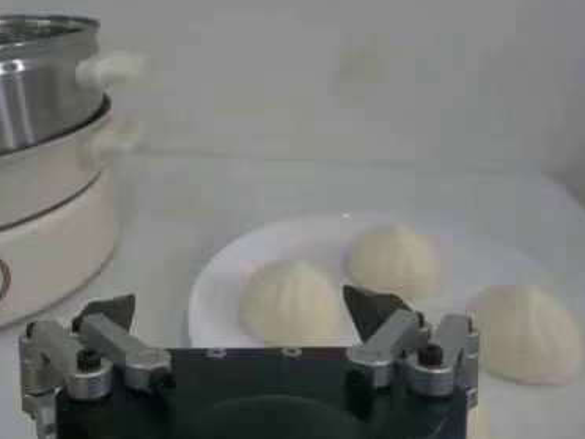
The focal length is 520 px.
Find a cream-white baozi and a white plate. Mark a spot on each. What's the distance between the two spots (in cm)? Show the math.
Cream-white baozi: at (526, 321), depth ~ 35.2 cm
White plate: at (579, 422), depth ~ 31.5 cm
Gap across the image ~ 5.3 cm
Depth gap = 35.2 - 31.5 = 3.7 cm
Straight-line distance = sqrt(gap across the image**2 + depth gap**2) = sqrt(5.3**2 + 3.7**2) = 6.5 cm
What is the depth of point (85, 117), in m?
0.429
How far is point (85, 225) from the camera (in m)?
0.455
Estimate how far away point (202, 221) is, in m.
0.593
